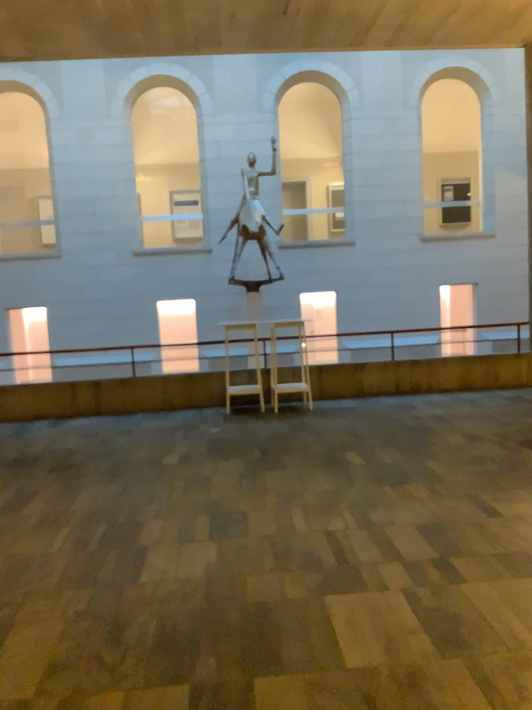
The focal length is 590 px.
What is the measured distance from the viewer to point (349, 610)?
2.85m

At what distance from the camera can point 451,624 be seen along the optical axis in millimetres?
2711

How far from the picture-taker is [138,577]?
129 inches

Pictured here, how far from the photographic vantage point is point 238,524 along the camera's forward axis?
156 inches

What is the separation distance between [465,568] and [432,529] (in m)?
0.52

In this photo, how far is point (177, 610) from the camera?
2.92m

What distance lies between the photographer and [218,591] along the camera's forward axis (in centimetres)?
309

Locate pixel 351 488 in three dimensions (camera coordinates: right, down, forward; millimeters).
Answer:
(668, 1079, 4551)

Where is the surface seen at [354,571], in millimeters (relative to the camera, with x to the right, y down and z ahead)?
(491, 1224, 3246)

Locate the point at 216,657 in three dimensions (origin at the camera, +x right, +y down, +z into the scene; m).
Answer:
(-0.21, 1.33, 2.55)

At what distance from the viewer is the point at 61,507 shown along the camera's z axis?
14.5 feet

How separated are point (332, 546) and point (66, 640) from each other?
62.0 inches

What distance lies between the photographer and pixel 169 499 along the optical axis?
14.7 feet

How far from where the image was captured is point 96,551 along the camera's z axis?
3633 millimetres
